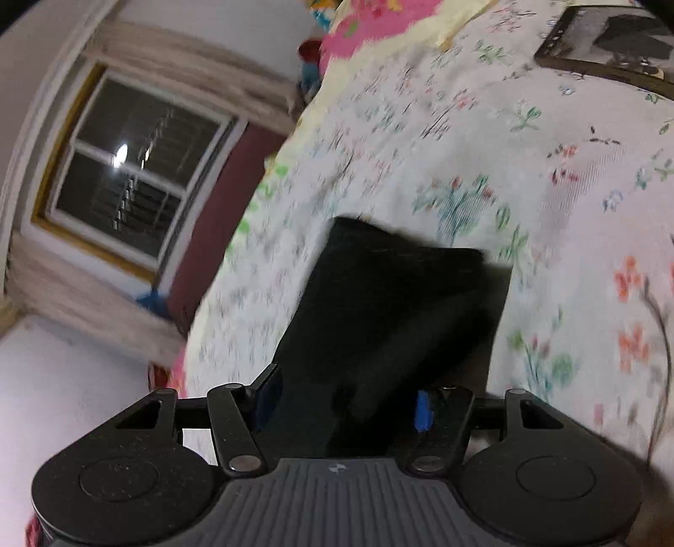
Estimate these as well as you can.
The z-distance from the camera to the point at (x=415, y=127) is 21.9 centimetres.
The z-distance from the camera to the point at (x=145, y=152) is 184.3 centimetres.
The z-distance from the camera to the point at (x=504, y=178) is 11.5 centimetres.
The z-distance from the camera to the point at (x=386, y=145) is 25.4 centimetres.
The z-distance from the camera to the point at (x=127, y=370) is 204.8 centimetres.
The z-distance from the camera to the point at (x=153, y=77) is 144.1 centimetres.
